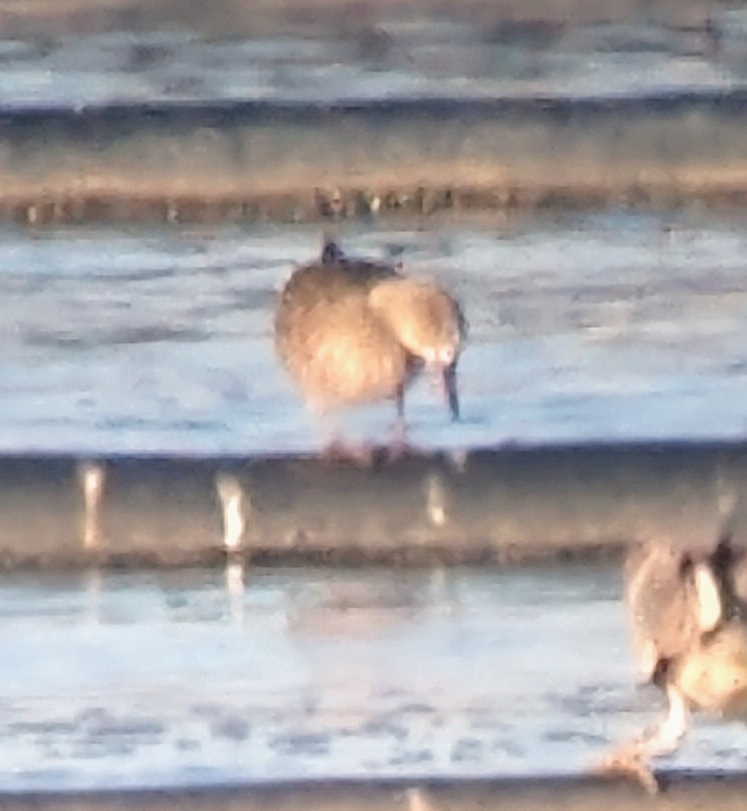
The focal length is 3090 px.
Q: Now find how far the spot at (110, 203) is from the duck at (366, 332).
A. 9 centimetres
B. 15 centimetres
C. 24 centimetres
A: C
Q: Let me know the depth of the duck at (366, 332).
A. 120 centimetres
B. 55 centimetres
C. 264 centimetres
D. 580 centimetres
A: C
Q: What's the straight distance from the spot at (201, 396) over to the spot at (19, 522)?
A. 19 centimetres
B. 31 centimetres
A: A
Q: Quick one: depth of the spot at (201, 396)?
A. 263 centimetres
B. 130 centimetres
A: A
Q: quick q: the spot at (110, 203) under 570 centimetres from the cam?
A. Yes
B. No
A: A
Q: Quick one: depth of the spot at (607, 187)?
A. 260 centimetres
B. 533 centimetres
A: A
